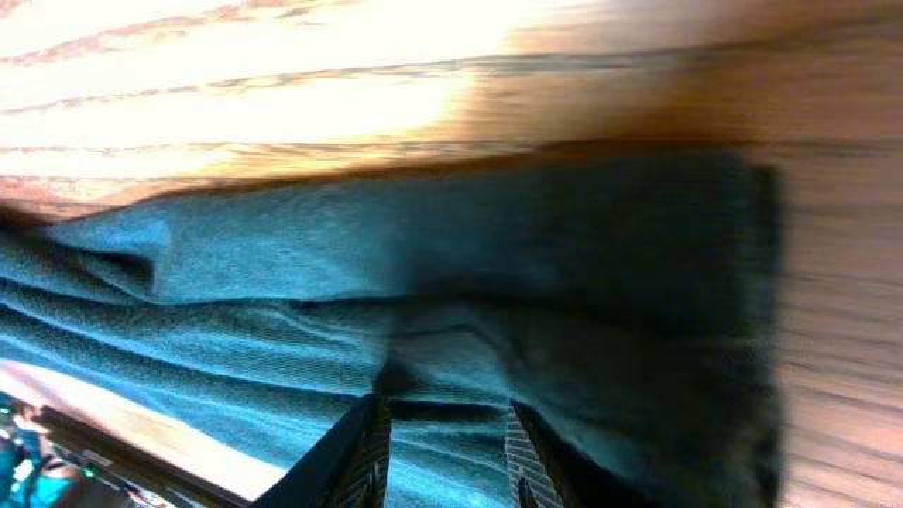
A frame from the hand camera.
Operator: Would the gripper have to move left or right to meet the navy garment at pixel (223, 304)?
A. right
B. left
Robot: B
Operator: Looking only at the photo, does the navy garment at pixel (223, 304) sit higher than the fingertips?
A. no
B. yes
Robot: B
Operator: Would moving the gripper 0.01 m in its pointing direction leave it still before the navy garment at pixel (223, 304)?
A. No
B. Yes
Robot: B
